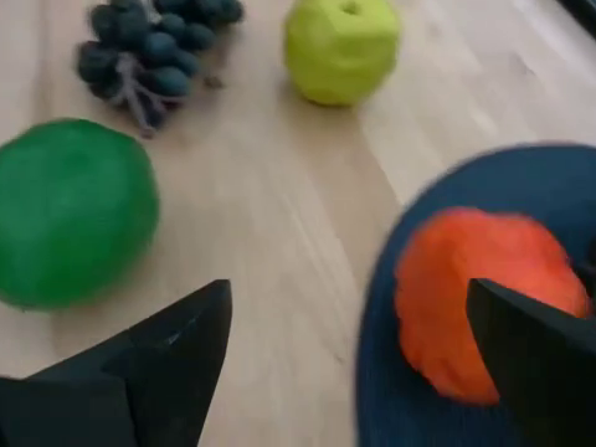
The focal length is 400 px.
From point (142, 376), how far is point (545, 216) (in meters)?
0.27

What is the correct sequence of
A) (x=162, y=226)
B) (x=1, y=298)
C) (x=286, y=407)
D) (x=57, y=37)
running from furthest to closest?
(x=57, y=37) > (x=162, y=226) > (x=286, y=407) > (x=1, y=298)

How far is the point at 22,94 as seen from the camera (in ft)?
0.78

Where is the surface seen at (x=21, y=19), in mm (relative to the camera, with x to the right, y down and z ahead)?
(-184, -136, 271)

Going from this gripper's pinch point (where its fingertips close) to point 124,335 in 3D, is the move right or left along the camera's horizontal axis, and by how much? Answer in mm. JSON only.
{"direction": "left", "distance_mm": 45}

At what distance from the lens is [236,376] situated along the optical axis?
178 mm

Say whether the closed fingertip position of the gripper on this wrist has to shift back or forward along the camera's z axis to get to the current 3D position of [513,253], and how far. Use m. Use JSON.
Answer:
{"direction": "forward", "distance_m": 0.041}

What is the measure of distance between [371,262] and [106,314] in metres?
0.13

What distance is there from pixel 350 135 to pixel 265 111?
5.9cm

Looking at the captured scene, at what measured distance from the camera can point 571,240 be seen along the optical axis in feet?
0.81

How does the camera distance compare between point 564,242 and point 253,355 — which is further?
point 564,242

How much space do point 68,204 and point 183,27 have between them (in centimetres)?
13.7

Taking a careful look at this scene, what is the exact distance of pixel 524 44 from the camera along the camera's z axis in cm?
36.5

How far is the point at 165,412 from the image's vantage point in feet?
0.23

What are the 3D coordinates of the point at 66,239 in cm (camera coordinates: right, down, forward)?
(-8.3, 0.6, 14.6)

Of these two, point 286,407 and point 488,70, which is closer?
point 286,407

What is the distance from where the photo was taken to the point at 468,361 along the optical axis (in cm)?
14.7

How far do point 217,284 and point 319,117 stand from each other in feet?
0.63

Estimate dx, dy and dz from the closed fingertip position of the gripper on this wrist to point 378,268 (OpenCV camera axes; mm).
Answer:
(30, 5, 107)

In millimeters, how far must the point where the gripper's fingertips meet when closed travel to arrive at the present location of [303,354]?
90

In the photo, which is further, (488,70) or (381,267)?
(488,70)

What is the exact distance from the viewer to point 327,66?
0.24m

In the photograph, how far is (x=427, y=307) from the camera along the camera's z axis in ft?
0.53

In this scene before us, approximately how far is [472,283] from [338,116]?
19.2 cm

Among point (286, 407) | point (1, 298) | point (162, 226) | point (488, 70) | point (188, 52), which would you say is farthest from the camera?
point (488, 70)

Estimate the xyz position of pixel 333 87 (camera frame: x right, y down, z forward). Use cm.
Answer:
(2.2, -8.5, 24.9)

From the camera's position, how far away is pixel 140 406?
0.203ft
